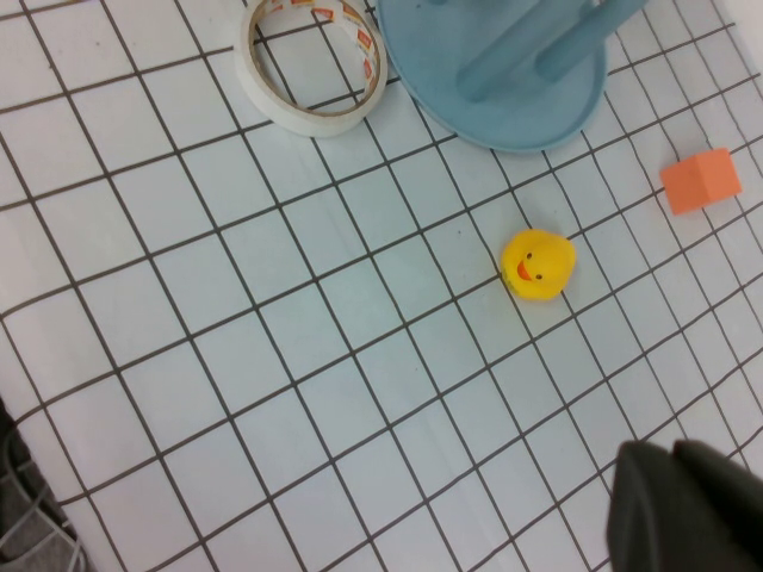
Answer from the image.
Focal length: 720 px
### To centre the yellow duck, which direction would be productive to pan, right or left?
right

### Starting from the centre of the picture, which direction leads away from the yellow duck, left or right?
left

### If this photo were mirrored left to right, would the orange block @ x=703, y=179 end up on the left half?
yes

